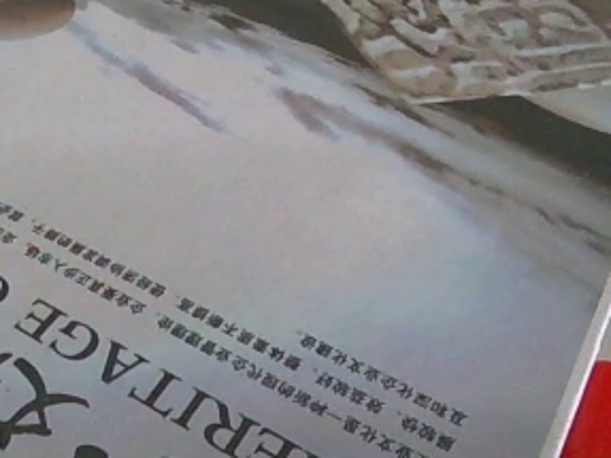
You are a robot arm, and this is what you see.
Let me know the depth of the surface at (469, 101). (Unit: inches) 7.9 in
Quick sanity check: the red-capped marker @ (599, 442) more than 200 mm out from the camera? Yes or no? no
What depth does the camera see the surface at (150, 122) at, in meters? 0.185 m
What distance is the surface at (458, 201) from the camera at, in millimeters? 179 mm
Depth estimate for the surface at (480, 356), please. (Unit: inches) 6.0 in
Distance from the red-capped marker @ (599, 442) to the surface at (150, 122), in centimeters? 11.3 cm
